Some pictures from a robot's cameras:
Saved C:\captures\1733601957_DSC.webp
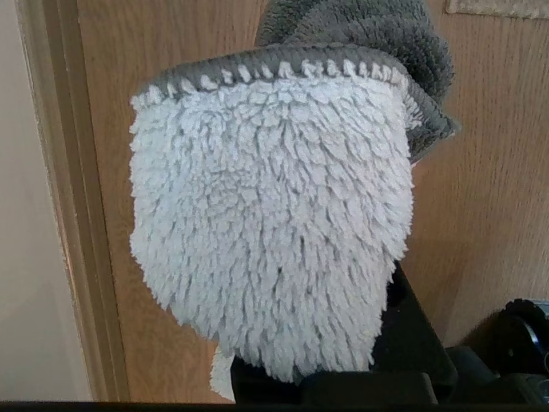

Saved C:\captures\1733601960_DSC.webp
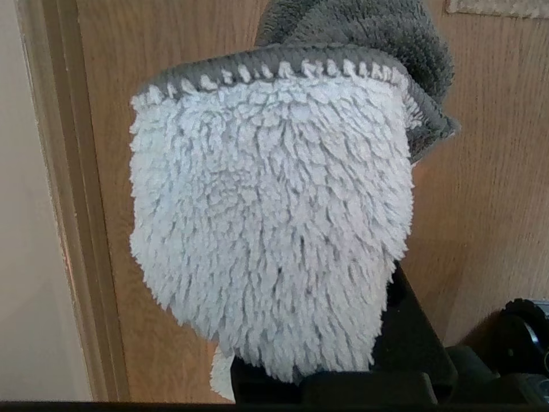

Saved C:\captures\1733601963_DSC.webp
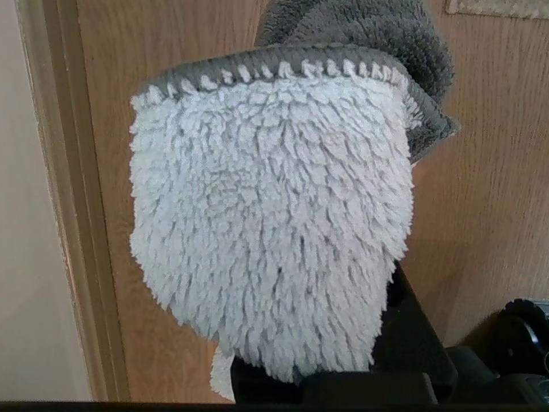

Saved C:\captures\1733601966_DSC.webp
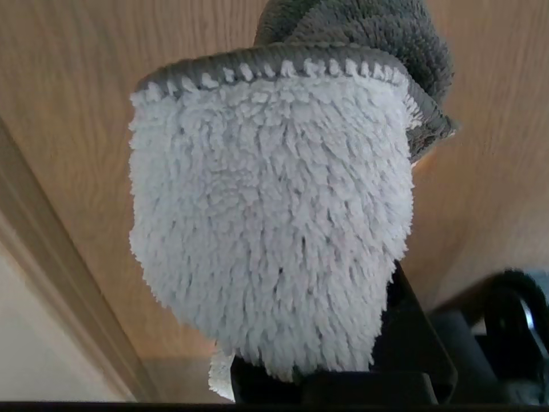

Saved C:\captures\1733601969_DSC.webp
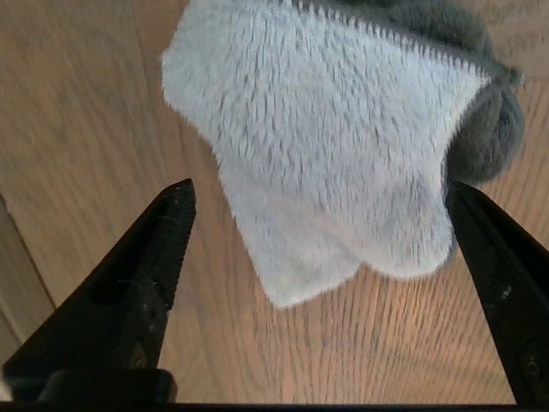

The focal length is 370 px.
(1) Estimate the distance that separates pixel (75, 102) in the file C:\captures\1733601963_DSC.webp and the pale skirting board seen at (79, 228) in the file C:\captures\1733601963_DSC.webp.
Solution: Roughly 14.6 centimetres.
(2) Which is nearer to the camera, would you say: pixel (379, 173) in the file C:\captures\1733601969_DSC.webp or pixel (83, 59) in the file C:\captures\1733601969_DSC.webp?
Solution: Pixel (379, 173) in the file C:\captures\1733601969_DSC.webp, it seems.
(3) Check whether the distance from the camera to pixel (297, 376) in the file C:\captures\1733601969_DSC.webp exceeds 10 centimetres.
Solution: yes
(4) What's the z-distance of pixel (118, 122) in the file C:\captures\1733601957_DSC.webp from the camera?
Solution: It's 45.9 centimetres away.
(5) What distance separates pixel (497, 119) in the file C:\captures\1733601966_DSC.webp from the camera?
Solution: Roughly 34.6 centimetres from the viewpoint.
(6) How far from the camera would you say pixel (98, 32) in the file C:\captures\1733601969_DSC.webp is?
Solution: The depth is 17.1 centimetres.
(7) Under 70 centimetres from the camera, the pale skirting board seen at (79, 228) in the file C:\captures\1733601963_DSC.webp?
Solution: yes
